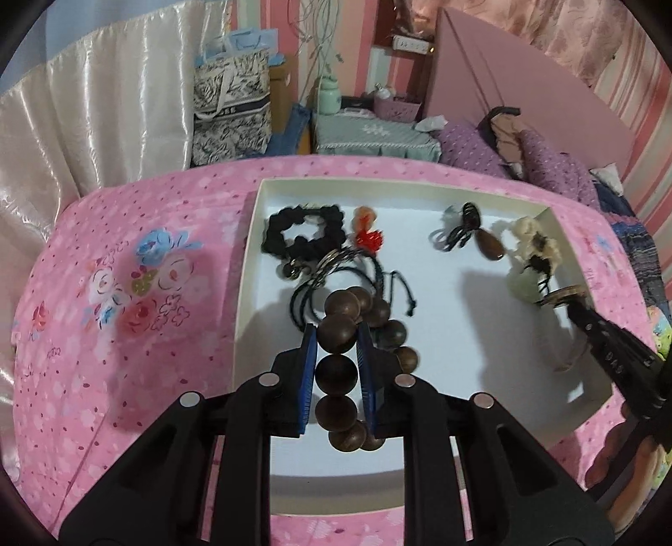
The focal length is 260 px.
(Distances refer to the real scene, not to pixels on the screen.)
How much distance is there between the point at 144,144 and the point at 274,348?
55.0 cm

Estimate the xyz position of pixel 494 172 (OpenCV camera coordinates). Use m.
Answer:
(0.563, -0.339, 0.752)

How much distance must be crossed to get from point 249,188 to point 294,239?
92mm

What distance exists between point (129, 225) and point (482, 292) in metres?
0.348

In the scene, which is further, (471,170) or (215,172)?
(471,170)

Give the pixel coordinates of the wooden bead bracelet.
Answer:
(338, 332)

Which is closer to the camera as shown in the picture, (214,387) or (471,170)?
(214,387)

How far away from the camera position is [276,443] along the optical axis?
0.444 feet

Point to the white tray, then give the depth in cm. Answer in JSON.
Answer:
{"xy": [248, 269], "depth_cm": 16.8}

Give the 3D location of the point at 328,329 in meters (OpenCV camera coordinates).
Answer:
(-0.003, 0.028, 0.116)

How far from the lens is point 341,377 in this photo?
0.346 ft

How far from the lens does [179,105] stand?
39.8 centimetres

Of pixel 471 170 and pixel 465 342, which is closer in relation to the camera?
pixel 465 342

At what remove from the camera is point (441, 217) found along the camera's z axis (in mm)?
240

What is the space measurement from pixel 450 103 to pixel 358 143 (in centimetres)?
46.2

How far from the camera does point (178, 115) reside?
412 mm

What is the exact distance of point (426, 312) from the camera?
0.190 m

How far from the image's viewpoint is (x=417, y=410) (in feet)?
0.199

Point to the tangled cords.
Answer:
(336, 285)

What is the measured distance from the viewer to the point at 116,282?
168 mm
